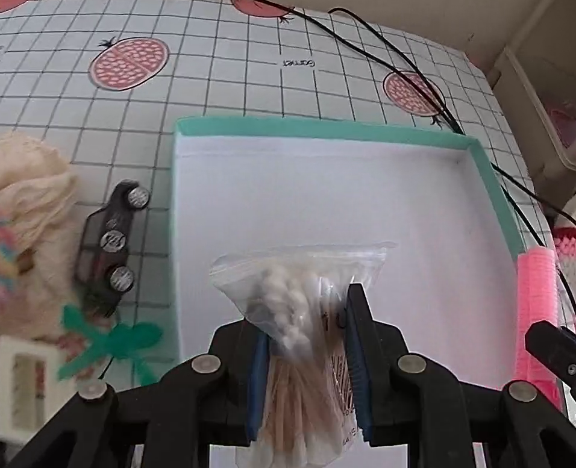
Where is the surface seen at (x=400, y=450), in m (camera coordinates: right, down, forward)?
(0.062, 0.124, 0.177)

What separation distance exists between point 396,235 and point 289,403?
156 mm

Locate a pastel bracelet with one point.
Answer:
(6, 260)

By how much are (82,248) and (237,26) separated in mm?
252

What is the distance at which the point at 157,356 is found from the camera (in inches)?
6.91

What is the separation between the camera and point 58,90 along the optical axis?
230mm

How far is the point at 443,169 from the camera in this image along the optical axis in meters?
0.27

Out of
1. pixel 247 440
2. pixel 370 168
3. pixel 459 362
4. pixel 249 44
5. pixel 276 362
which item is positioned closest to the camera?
pixel 247 440

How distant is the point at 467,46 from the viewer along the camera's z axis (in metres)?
0.44

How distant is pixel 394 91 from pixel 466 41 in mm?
244

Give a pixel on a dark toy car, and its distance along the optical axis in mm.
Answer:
(109, 232), 165 mm

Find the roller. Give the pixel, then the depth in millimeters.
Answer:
(537,311), 174 millimeters

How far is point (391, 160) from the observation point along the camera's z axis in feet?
0.86

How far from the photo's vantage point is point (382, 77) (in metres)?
0.32

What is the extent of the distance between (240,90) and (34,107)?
0.16m

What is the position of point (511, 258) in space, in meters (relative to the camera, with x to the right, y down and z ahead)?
(0.162, 0.021, 0.235)

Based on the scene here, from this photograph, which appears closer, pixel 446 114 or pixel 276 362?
pixel 276 362

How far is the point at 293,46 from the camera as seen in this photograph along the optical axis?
0.31 meters

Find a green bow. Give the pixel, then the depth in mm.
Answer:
[112, 344], 159 mm

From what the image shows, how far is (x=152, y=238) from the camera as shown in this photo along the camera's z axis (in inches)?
8.01

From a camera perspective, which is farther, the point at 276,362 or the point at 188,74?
the point at 188,74
